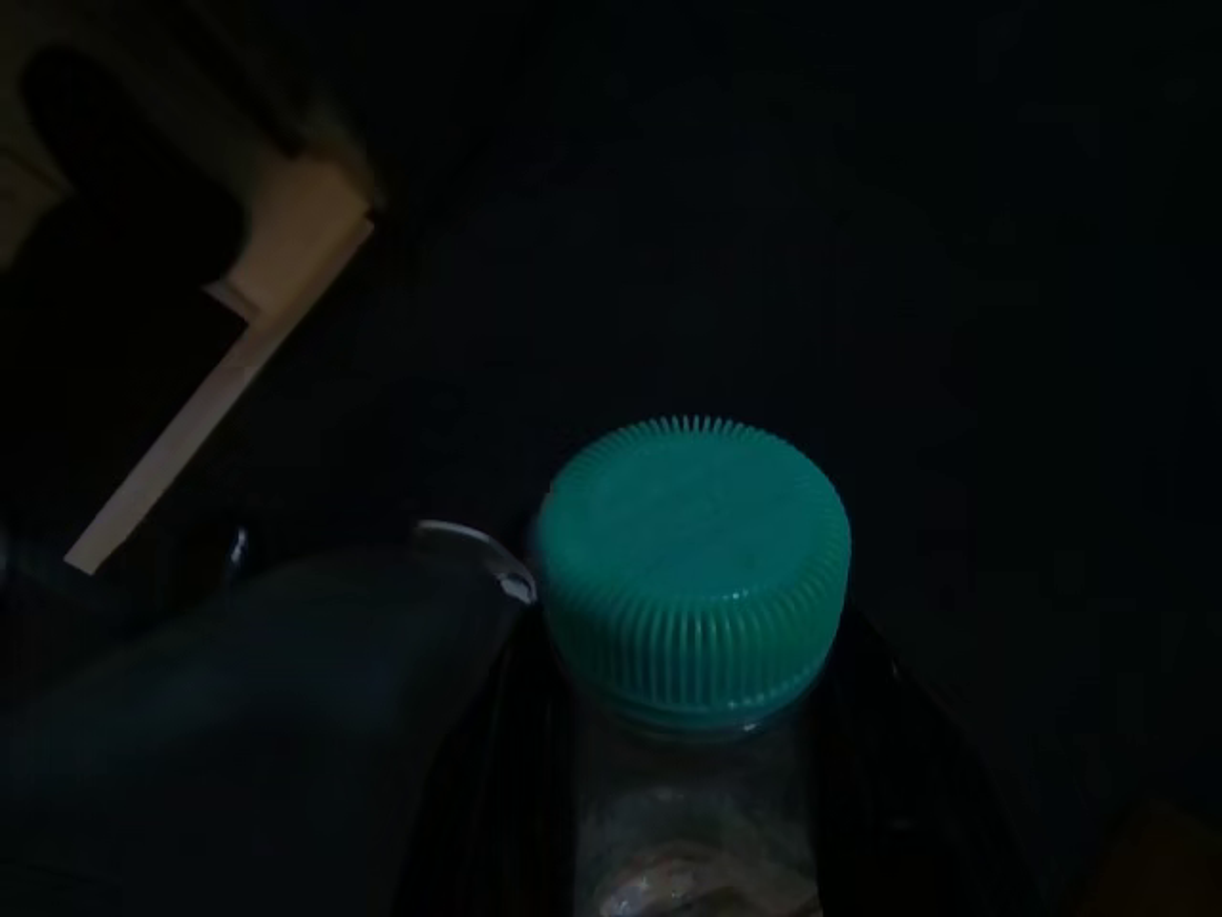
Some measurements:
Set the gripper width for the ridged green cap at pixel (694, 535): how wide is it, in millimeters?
around 28 mm

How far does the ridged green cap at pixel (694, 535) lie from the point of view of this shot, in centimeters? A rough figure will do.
around 7 cm

